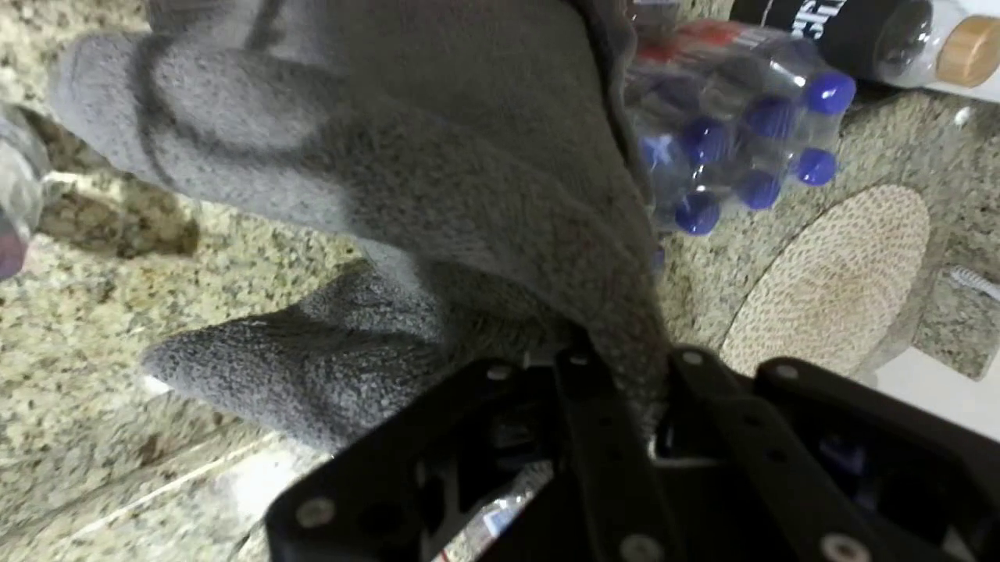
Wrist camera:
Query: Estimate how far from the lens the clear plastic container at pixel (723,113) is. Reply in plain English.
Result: It's roughly 46.0 centimeters from the lens.
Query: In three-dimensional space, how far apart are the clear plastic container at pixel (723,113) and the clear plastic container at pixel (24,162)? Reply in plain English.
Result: 48.3 centimeters or so.
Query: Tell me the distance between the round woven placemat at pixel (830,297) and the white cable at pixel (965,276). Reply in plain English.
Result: Estimated: 27.4 centimeters.
